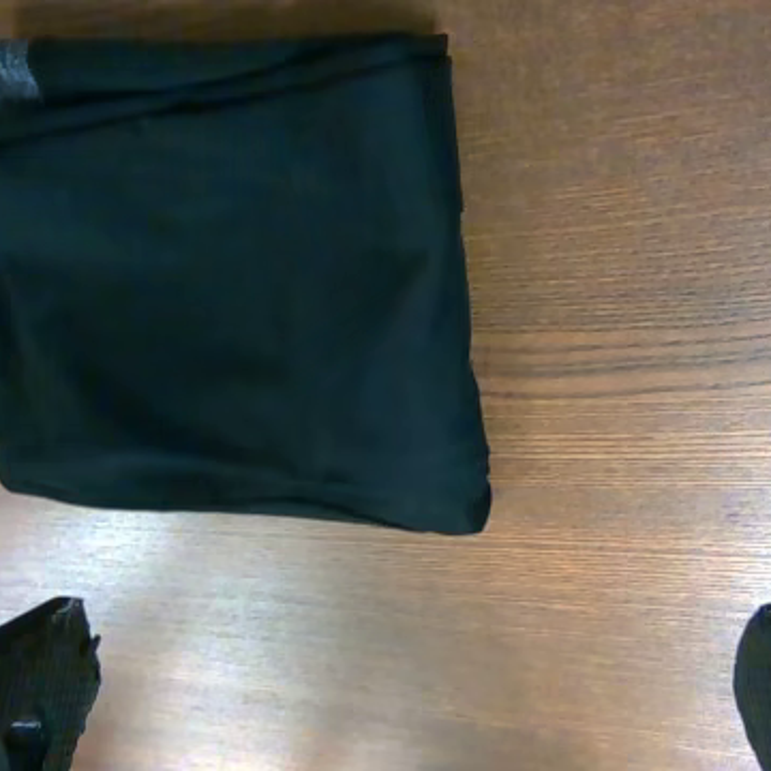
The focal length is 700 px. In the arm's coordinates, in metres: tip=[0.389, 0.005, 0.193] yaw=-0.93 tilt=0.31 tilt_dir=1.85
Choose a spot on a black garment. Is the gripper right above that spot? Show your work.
Black garment: at (187, 200)
Where the gripper would land: (563, 318)
Error right in the image: about -0.160 m
Error up in the image: about 0.043 m
Image right, in the arm's axes = (cos(yaw), sin(yaw)) = (cos(-0.93), sin(-0.93)) = (0.598, -0.802)
Image up, in the arm's axes = (-sin(yaw), cos(yaw)) = (0.802, 0.598)
Move = error right * image right + error up * image up = -0.160 * (0.598, -0.802) + 0.043 * (0.802, 0.598) = (-0.061, 0.154) m
Goal = tip + move = (0.389, 0.005) + (-0.061, 0.154) = (0.328, 0.159) m
Distance to move = sqrt((-0.061)^2 + 0.154^2) = 0.166 m
Lined up (within 0.02 m)? 0.166 >= 0.02, so no
